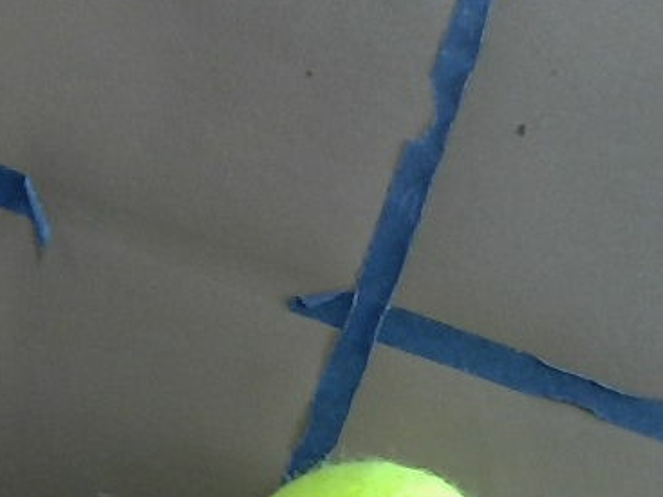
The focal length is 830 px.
Q1. How far away from the viewer does point (597, 190) sit (cm)? No need to be exact. Write numbers in words.
A1. twenty-one centimetres

Q2. Not the pixel distance, the real one: how far is point (353, 131) from point (313, 140) (cm)? No need to be exact. Write numbers in words.
A2. one centimetre

Q3. How much distance separates the camera from point (313, 140) (cm)? No need to be exact. Write numbers in words.
A3. twenty-one centimetres

Q4. point (353, 131) further than 34 centimetres from cam
A4. nope

Q5. how far apart point (597, 190) and point (118, 485)
(Unit: cm) No need to be exact. Write numbers in words.
A5. fourteen centimetres

Q6. Measure how far point (485, 65) and point (371, 239) are from each other. (Unit: cm) No need to be exact. Write numbers in words.
A6. five centimetres

Q7. Is point (485, 65) out past 42 centimetres from the camera?
A7. nope

